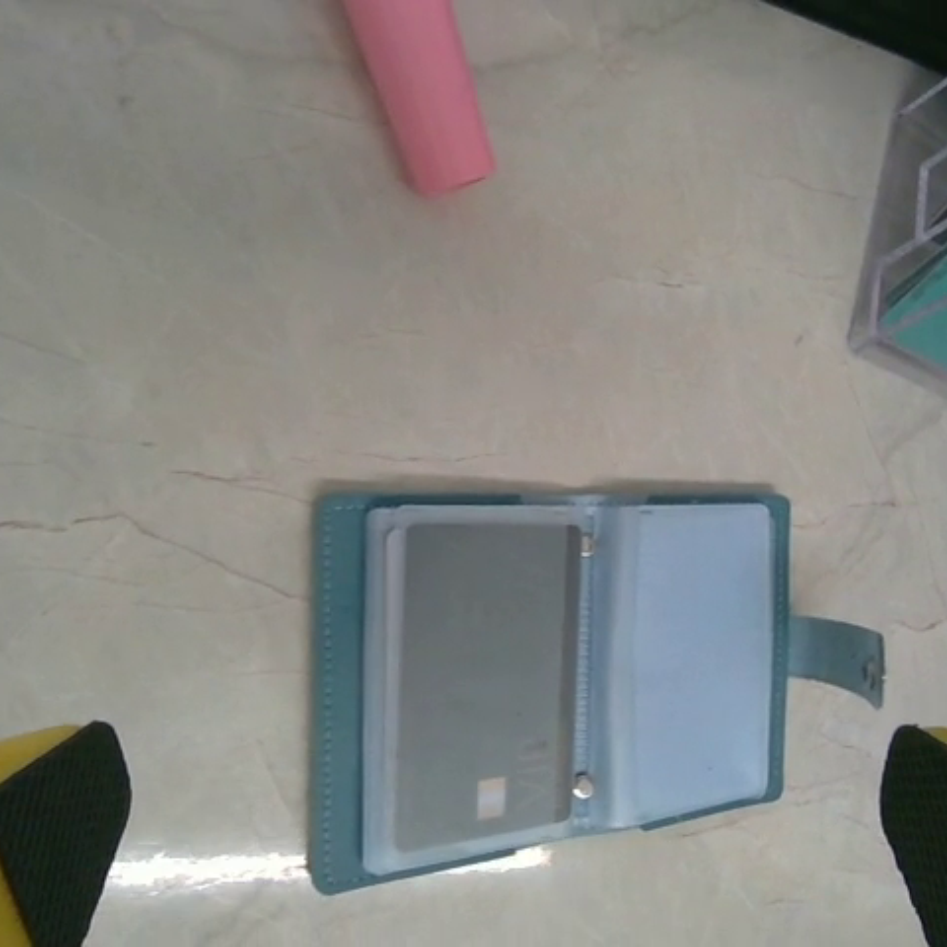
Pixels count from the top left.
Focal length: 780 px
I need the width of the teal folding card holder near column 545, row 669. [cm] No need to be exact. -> 10 cm.
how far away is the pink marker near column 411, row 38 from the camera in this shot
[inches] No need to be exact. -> 7 in.
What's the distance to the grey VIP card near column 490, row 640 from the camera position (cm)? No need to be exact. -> 21 cm.
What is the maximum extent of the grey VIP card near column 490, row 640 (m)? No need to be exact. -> 0.09 m.
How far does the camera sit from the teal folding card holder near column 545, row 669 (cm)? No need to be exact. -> 22 cm.
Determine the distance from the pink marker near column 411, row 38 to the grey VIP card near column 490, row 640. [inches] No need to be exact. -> 6 in.
